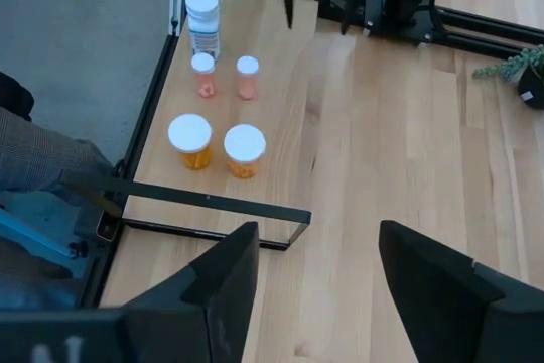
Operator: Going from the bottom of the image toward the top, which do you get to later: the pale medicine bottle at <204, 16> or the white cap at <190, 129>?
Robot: the pale medicine bottle
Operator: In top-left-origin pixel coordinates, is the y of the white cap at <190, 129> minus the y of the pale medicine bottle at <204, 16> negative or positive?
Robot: positive
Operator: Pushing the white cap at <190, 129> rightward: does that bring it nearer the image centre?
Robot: yes
